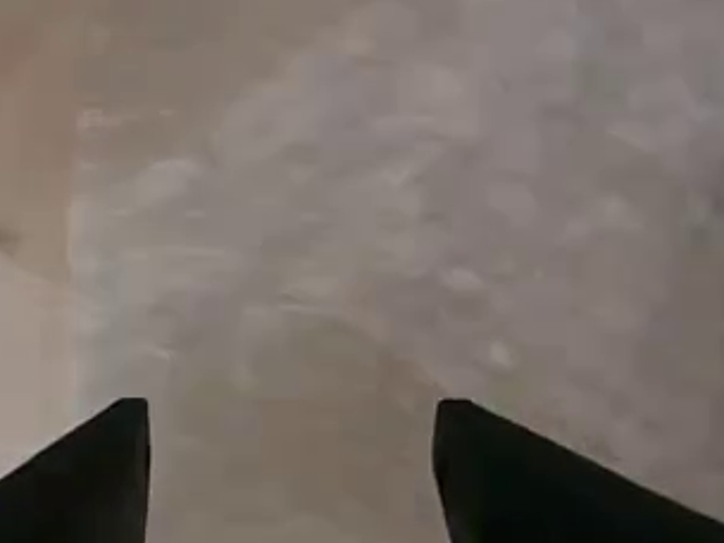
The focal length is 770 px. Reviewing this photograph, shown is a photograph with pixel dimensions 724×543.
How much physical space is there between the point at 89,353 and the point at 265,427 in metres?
0.039

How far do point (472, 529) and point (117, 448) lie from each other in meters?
0.044

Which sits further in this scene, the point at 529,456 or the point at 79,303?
the point at 79,303

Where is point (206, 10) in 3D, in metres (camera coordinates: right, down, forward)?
(-0.033, -0.054, 0.158)

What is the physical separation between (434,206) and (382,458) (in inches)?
2.01

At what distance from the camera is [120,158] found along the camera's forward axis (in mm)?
153

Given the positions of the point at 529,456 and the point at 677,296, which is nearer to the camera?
the point at 529,456

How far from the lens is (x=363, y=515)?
0.498 ft

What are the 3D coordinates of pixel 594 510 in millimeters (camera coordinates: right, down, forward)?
(21, 22, 75)

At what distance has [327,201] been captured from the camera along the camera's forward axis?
0.513 feet

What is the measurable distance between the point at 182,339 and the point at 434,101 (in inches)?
2.74

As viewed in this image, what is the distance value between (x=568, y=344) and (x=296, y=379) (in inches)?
2.10

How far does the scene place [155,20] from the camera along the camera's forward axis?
0.157 metres

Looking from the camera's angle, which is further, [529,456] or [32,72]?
[32,72]

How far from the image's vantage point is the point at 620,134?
16.3 cm

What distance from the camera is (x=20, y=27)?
154 millimetres

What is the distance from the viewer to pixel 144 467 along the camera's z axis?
0.092 m

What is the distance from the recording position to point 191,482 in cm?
14.9

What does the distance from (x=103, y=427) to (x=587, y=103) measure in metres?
0.117

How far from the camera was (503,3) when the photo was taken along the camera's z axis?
163 millimetres

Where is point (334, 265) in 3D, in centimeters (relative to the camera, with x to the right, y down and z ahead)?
(-0.6, -0.1, 15.5)
